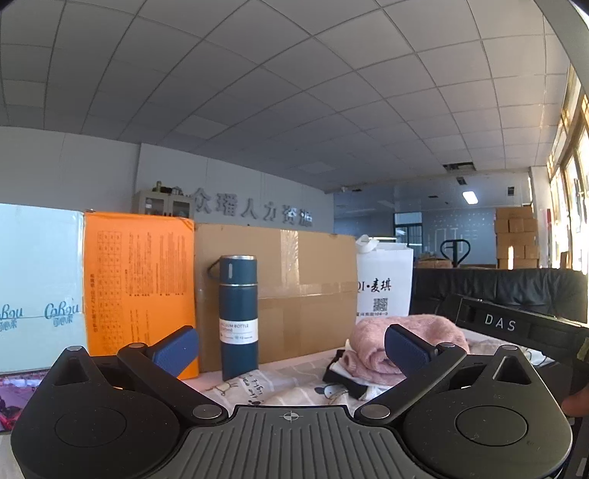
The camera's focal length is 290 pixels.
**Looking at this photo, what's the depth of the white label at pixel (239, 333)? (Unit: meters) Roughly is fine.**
0.43 m

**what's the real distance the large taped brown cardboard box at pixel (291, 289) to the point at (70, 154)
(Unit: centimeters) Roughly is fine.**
388 cm

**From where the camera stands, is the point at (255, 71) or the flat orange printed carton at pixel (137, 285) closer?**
the flat orange printed carton at pixel (137, 285)

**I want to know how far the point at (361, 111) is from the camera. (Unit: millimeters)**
2929 mm

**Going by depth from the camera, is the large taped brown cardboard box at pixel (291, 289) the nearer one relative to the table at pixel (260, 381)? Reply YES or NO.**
NO

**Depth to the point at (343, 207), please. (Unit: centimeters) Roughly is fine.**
636 cm

